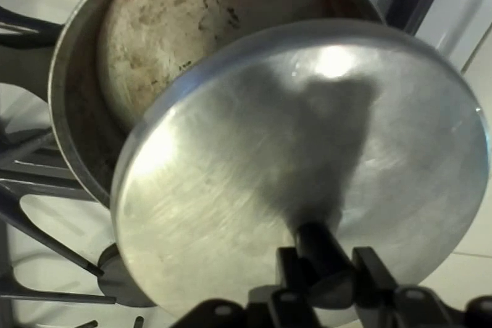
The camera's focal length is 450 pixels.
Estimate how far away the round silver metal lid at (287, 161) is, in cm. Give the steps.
Real size ~ 14.1 cm
Endpoints: (113, 186), (486, 134)
Size in the image = sqrt((486 - 113)**2 + (186 - 134)**2) = 377 px
Depth = focal length * real size / size in the image = 450 * 14.1 / 377 = 16.8 cm
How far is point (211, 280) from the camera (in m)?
0.195
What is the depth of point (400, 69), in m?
0.150
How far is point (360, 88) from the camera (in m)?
0.152
